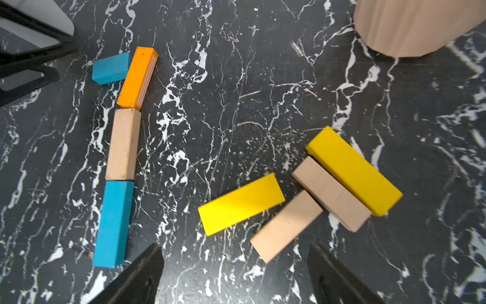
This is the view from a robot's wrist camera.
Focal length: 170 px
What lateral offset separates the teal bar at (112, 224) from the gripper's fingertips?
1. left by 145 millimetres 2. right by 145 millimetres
1
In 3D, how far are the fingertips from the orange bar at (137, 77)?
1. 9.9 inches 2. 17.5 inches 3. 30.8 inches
1
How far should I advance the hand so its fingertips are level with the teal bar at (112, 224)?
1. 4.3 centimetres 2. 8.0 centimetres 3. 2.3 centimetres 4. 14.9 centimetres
2
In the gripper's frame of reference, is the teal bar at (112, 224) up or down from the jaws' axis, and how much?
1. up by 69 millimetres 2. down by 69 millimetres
2
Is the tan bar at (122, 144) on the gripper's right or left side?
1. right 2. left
2
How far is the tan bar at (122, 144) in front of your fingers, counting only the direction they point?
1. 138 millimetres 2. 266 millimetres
1
